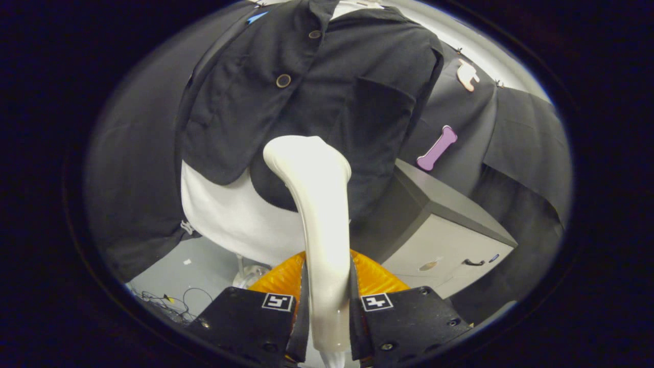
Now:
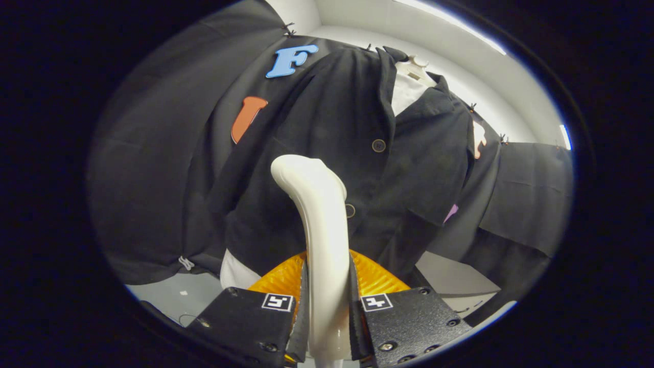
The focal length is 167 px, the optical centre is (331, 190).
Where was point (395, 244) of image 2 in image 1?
[351, 115]
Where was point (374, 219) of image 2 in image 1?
[317, 86]
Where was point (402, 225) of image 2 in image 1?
[354, 92]
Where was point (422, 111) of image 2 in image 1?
[362, 14]
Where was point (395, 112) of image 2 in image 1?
[334, 17]
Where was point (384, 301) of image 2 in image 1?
on the gripper
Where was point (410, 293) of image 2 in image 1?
on the gripper
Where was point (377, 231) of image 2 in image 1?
[324, 99]
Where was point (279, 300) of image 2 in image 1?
on the gripper
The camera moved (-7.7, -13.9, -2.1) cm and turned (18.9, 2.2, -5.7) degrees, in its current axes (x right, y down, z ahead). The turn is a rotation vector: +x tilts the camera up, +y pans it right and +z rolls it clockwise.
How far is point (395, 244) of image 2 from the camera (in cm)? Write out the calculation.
Match in image 1: (351, 115)
Lens distortion: too large to triangulate
Estimated depth ≈ 24.2 cm
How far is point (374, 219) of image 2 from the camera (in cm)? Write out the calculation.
Match in image 1: (317, 86)
Lens distortion: too large to triangulate
Estimated depth ≈ 23.8 cm
